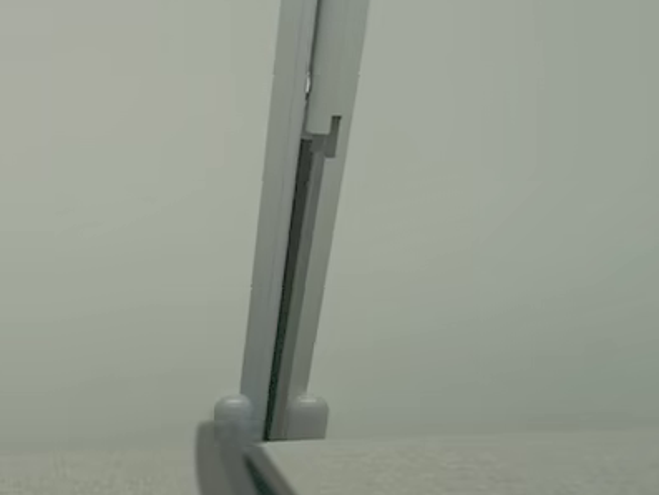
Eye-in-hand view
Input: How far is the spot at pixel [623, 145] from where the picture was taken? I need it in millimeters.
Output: 863 millimeters
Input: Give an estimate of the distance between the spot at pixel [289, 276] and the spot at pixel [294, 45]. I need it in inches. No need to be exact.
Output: 8 inches
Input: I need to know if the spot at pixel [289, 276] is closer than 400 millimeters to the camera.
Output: No
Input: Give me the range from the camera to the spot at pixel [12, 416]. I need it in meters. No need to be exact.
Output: 0.73 meters
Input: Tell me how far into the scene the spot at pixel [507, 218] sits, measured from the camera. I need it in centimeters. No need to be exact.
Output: 85 centimeters
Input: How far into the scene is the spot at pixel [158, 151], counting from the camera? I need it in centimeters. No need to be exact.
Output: 71 centimeters
